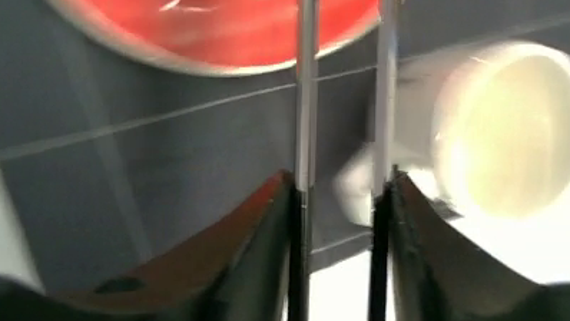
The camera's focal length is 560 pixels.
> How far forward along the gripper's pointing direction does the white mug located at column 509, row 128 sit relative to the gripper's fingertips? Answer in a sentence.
The white mug located at column 509, row 128 is 0.076 m ahead.
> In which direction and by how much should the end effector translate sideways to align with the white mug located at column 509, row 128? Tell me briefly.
0.070 m to the right, roughly.
